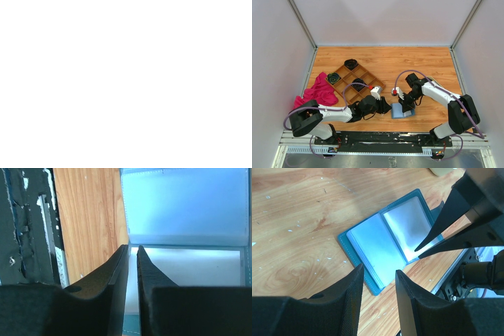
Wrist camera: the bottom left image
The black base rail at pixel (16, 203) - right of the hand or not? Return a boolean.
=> false
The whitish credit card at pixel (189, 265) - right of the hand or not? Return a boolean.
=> true
